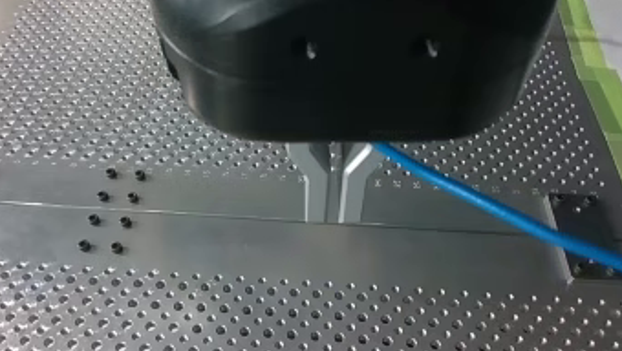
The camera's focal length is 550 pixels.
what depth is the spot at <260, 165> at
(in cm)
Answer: The spot at <260, 165> sits about 58.8 cm away.
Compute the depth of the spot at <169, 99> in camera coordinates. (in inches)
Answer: About 25.6 in from the camera.
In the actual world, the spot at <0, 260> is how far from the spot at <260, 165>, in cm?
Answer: About 26.2 cm.
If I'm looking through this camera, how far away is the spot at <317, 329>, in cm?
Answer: Around 46.8 cm.
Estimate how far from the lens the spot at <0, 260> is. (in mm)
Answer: Approximately 497 mm.
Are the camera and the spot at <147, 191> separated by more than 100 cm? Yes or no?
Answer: no
